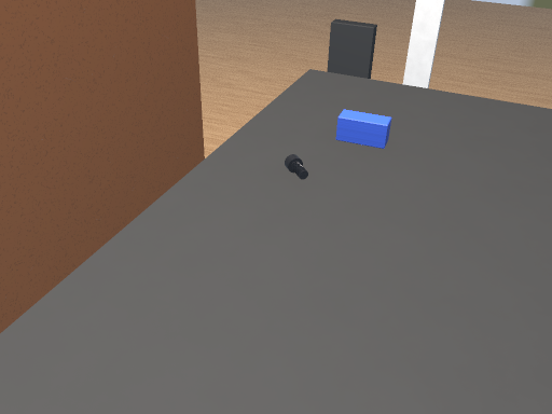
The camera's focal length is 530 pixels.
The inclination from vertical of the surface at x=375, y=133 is 0 deg.
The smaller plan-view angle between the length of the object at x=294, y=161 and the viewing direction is 23 deg.
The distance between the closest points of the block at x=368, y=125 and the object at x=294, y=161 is 11.8 centimeters.
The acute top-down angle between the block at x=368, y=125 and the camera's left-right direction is 21 deg.
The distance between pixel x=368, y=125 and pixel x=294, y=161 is 15.7 centimeters.
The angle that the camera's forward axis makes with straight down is 56 deg.
